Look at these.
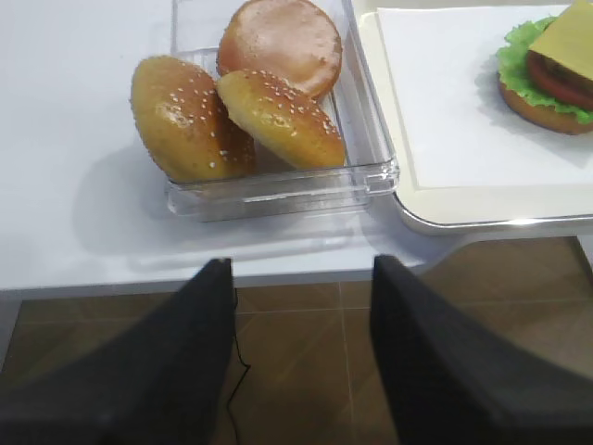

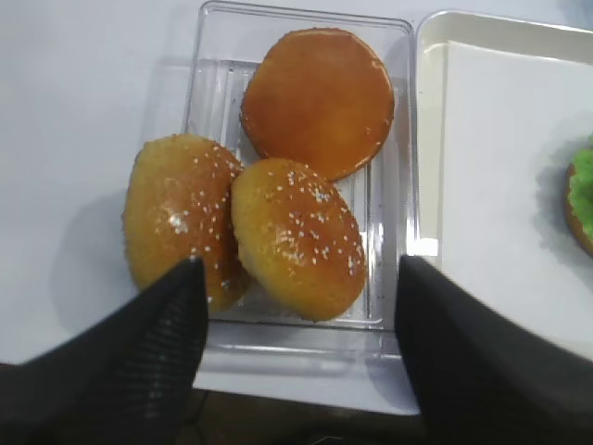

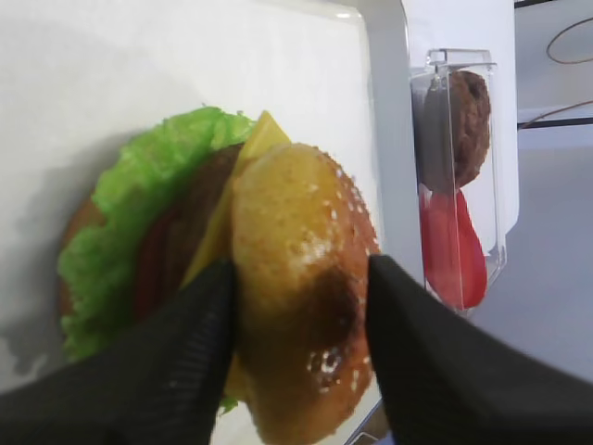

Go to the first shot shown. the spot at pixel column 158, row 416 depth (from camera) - 6.3 centimetres
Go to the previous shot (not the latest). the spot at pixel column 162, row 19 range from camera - 33.1 centimetres
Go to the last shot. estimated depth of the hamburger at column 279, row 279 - 10.3 centimetres
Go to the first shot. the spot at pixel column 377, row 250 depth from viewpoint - 28.3 centimetres
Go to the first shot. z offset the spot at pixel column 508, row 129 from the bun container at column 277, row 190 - 8.9 centimetres
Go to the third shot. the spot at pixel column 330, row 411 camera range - 11.0 centimetres
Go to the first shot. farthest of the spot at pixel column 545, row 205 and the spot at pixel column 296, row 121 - the spot at pixel column 545, row 205
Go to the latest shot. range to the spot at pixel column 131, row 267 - 13.4 centimetres
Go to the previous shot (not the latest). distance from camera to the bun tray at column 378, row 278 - 27.9 centimetres
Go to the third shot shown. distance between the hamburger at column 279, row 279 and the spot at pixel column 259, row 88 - 13.5 centimetres
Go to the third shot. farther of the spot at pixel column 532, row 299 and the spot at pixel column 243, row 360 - the spot at pixel column 532, row 299
